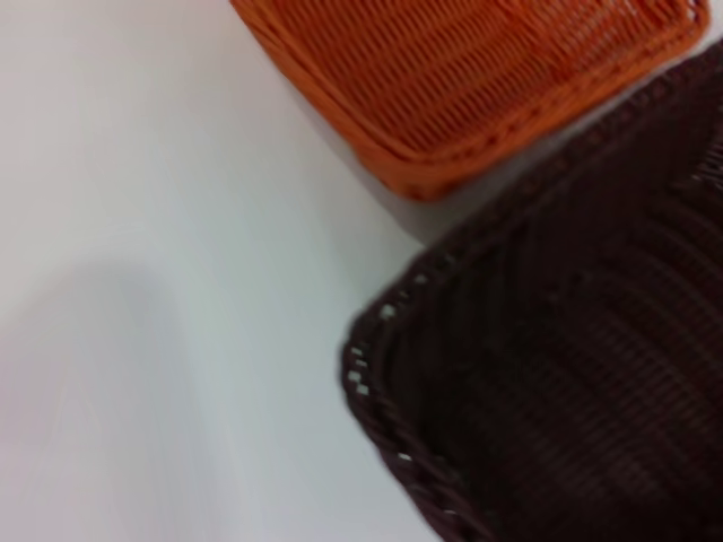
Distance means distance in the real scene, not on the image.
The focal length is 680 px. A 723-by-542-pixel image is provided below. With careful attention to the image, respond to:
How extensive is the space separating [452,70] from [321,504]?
0.260m

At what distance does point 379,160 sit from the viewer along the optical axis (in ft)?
0.997

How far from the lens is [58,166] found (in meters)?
0.377

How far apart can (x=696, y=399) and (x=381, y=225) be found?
0.184m

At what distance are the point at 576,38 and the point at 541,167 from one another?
0.488 feet

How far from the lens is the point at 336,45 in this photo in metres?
0.417

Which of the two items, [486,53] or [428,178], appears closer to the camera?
[428,178]

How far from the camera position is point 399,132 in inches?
15.67

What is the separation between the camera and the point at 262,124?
0.399 metres

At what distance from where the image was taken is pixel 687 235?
0.385m

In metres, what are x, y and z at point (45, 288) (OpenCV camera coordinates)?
(-0.165, 0.008, 0.351)

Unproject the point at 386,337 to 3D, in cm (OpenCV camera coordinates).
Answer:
(0.7, 2.6, 27.4)

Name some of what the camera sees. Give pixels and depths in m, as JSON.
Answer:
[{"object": "brown basket", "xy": [566, 384], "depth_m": 0.345}, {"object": "orange basket", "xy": [475, 80], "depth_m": 0.416}]

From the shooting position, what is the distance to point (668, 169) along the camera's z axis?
1.223ft

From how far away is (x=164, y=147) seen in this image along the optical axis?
1.270 feet

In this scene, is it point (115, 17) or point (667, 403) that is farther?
point (115, 17)

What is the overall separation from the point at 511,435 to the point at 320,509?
0.098 meters

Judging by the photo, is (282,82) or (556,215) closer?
(556,215)
